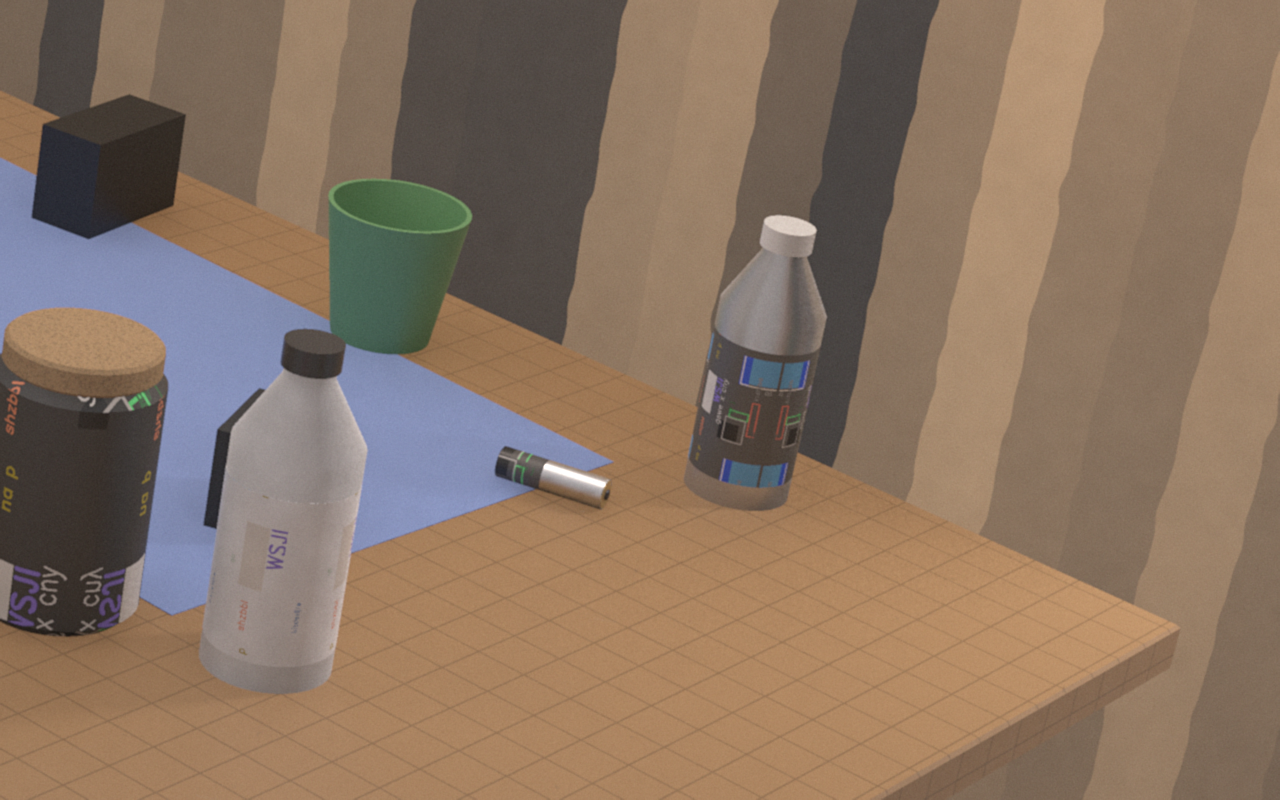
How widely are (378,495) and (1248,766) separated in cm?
64.7

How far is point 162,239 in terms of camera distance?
2.262 m

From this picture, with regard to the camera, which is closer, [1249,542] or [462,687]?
[462,687]

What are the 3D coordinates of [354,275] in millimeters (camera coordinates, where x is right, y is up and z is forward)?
(-172, 75, 2133)

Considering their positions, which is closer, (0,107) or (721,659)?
(721,659)

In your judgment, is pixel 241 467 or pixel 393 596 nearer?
pixel 241 467

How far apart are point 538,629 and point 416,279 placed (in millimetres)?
347

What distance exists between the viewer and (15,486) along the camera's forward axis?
1.718 m

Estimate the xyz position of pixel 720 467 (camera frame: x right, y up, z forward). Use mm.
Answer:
(46, -39, 2032)

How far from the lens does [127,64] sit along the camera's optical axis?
2.732 meters

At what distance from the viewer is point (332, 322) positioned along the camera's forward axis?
2.166m

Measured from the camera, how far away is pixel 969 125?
229.9 centimetres

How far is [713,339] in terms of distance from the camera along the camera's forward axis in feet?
6.642

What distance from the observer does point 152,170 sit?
89.81 inches

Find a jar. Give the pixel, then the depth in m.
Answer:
(77,467), 1.709 m

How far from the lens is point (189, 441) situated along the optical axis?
1989 millimetres

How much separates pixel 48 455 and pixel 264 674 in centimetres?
15.0

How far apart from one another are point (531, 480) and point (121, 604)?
31.9 cm
